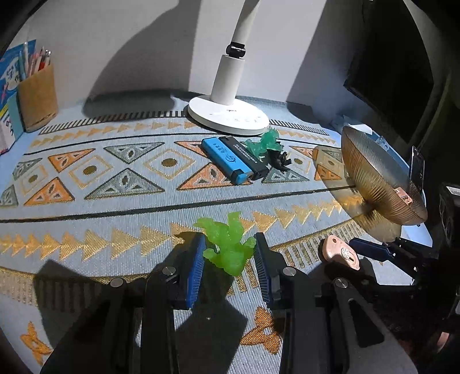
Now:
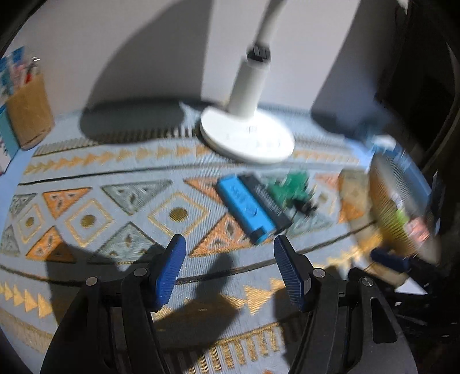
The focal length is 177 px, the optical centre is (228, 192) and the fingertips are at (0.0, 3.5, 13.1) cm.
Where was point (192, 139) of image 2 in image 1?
[181, 117]
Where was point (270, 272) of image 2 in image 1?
[251, 206]
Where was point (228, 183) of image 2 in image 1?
[211, 141]
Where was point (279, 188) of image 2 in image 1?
[254, 144]
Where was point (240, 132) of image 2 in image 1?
[221, 112]
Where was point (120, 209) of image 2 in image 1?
[120, 160]
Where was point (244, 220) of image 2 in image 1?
[225, 165]
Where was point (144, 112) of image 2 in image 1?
[140, 101]
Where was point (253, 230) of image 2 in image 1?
[233, 170]
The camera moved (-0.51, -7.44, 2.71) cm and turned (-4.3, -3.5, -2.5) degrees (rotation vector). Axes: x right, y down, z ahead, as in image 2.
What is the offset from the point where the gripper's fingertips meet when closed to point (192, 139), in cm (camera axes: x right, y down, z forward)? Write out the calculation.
In image 1: (181, 117)
Lens distortion: too large to triangulate
Estimated depth ≈ 24.5 cm
Right of the camera ≈ -5.1 cm
Down from the camera ≈ -7.7 cm
Offset = (right, down, depth) − fingertips = (-5.1, -7.7, 24.5) − (0.0, 3.5, 13.1) = (-5.1, -11.2, 11.4) cm
Between the fingers? no
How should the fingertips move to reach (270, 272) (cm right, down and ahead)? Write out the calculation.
In image 1: (251, 206)
Lens distortion: too large to triangulate
Estimated depth ≈ 15.4 cm
Right of the camera ≈ 4.1 cm
Down from the camera ≈ 7.7 cm
Offset = (right, down, depth) − fingertips = (4.1, 7.7, 15.4) − (0.0, 3.5, 13.1) = (4.1, 4.2, 2.3) cm
Between the fingers? no
